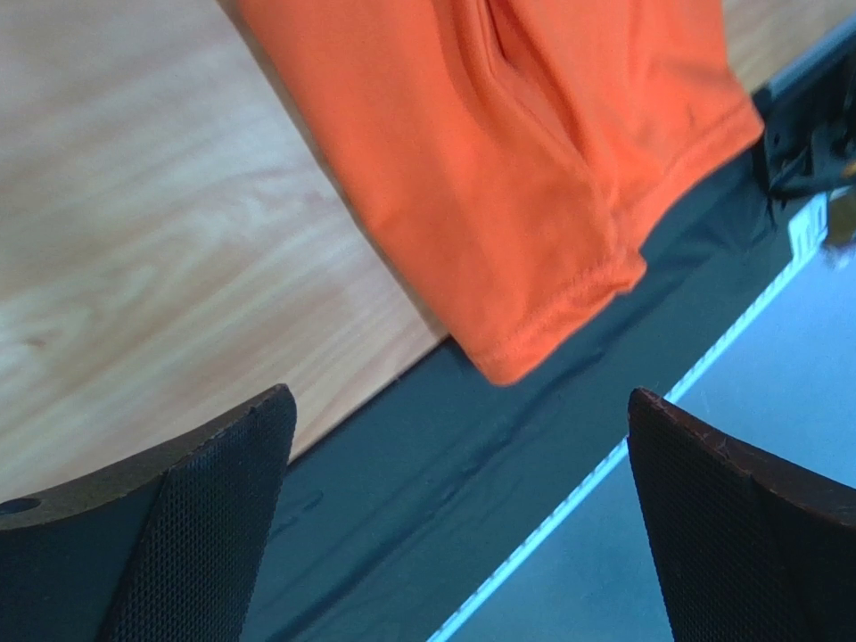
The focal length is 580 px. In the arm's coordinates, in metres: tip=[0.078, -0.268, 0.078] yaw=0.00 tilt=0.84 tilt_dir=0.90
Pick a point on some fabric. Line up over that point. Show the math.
Fabric: at (522, 121)
Going straight down, the gripper lands at: (344, 337)
Gap right in the picture: about 0.059 m
Gap up in the picture: about 0.075 m
Picture right, in the arm's axes = (cos(yaw), sin(yaw)) = (cos(0.00), sin(0.00)) = (1.000, 0.000)
Picture up, in the arm's axes = (-sin(yaw), cos(yaw)) = (0.000, 1.000)
Move = gap right * picture right + gap up * picture up = 0.059 * (1.000, 0.000) + 0.075 * (0.000, 1.000) = (0.059, 0.075) m
Target = tip + move = (0.078, -0.268) + (0.059, 0.075) = (0.137, -0.193) m
Distance to move = sqrt(0.059^2 + 0.075^2) = 0.095 m
Already lined up (within 0.02 m)? 0.095 >= 0.02, so no
